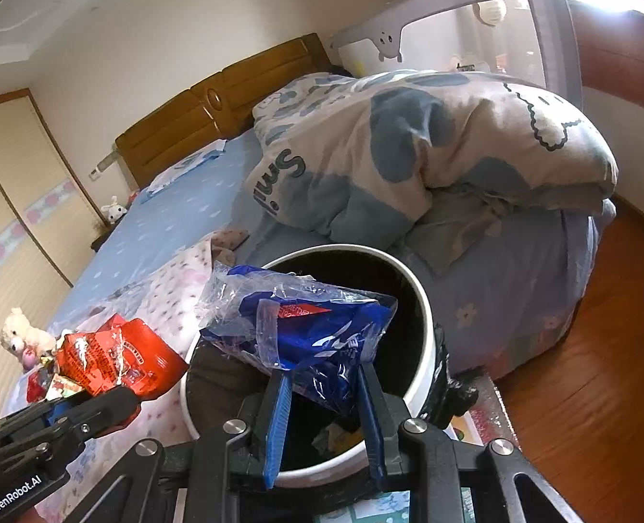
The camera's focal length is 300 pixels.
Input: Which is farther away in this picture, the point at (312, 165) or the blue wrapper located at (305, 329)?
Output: point at (312, 165)
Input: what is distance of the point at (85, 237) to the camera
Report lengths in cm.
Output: 193
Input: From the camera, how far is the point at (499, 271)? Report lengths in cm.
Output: 39
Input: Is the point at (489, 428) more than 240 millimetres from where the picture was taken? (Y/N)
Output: Y
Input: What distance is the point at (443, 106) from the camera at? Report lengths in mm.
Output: 293
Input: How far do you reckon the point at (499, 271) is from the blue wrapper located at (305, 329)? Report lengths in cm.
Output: 39
